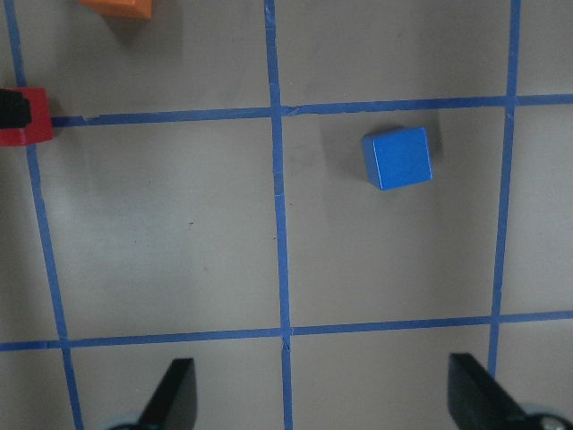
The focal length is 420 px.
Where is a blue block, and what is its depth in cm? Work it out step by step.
Position in the image: (397, 154)
Edge pixels: (366, 165), (428, 152)
Size in pixels = √((428 - 366)² + (165 - 152)²) = 63 px
Real size ≈ 5.8 cm
Distance = focal length · real size / size in pixels = 420 · 5.8 / 63 = 38.7 cm
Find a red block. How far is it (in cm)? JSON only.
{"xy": [38, 132], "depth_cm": 38.1}
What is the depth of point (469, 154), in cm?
43.1
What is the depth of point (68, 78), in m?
0.40
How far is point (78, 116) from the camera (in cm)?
40.9
